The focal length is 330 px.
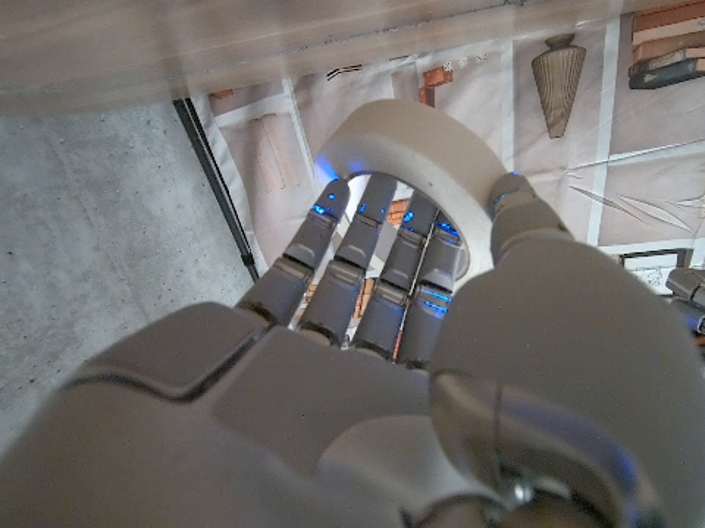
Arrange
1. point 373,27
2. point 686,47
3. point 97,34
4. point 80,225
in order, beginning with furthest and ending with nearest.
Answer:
point 80,225, point 686,47, point 373,27, point 97,34

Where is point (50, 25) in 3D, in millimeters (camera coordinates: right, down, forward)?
(-140, -103, 171)

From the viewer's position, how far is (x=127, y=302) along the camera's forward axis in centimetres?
64.2

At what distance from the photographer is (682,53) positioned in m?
0.447

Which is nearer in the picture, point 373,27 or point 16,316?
point 373,27

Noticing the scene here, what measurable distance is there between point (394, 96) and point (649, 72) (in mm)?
391

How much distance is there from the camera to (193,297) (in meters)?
0.798

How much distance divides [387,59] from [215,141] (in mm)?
375

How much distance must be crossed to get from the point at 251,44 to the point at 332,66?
10.44 inches

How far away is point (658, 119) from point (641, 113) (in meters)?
0.029

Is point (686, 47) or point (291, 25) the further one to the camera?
point (686, 47)

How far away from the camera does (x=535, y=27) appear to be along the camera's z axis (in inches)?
17.45

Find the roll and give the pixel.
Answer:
[411, 147]

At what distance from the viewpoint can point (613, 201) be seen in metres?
0.540

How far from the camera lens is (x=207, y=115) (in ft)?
2.215

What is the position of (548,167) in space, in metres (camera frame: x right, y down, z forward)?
(0.345, -0.156, 0.549)

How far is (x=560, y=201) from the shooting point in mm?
564

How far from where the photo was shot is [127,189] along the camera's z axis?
663 millimetres
